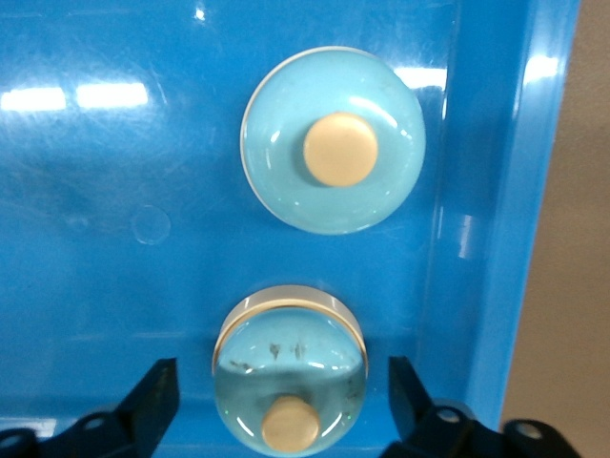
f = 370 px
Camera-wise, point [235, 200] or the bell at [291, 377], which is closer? The bell at [291, 377].
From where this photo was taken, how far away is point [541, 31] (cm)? 10.4 cm.
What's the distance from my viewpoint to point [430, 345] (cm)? 15.5 cm.
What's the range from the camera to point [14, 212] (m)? 0.146 m.
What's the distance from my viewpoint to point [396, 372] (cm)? 13.4 cm.
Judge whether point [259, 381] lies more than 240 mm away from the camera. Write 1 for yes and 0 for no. 0
